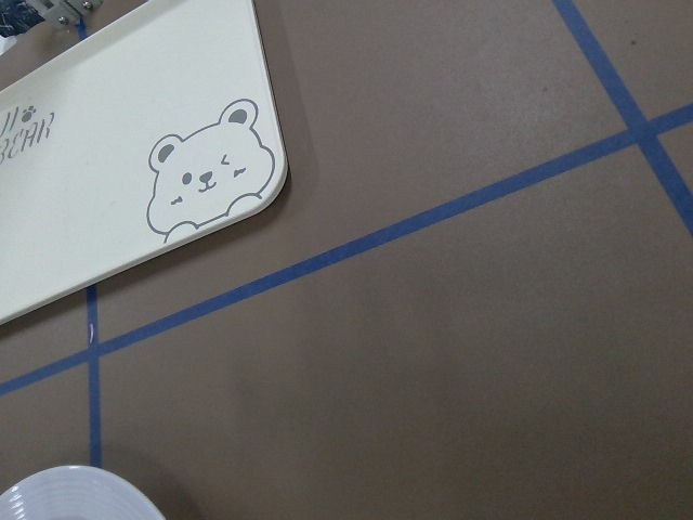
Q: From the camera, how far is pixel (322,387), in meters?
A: It's 0.300m away.
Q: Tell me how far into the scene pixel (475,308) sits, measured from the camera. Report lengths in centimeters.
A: The camera is 28.1cm from pixel (475,308).
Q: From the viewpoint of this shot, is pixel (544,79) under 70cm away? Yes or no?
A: Yes.
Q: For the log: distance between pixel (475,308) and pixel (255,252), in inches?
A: About 6.2in, straight-line.
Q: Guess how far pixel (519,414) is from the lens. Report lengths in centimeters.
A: About 25.6cm.
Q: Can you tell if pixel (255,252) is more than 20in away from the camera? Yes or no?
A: No.
